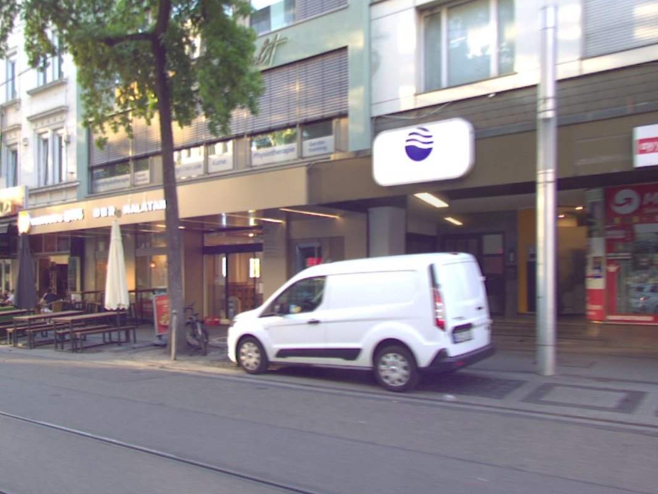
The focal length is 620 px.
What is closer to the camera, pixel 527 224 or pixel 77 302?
pixel 527 224

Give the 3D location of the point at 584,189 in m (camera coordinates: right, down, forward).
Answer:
(4.91, -1.07, 12.89)

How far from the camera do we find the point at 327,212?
1558 cm

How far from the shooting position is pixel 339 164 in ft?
41.1

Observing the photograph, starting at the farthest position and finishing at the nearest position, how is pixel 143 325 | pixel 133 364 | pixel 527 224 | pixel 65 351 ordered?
pixel 143 325 > pixel 527 224 > pixel 65 351 > pixel 133 364

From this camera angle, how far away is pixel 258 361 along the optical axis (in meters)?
9.92

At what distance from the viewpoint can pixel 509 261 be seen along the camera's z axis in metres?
16.0

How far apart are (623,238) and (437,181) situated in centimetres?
362

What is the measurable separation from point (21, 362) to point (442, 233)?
1082 centimetres

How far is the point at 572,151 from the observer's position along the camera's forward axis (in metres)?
10.2

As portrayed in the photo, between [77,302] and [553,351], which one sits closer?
[553,351]

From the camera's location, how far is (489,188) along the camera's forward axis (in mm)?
12246

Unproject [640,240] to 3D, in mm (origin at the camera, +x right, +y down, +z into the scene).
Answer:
(5642, -91, 12225)

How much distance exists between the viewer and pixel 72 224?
17381 mm

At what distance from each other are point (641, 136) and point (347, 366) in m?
5.30

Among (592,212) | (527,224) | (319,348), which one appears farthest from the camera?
(527,224)

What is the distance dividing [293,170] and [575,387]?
22.3 feet

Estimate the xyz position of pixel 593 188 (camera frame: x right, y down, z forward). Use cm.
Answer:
(492, -106, 1252)

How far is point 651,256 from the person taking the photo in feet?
40.2

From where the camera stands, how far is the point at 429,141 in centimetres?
1135

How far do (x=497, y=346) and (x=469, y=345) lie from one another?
77 cm

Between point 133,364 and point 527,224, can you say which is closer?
point 133,364

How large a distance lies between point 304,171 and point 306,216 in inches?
125
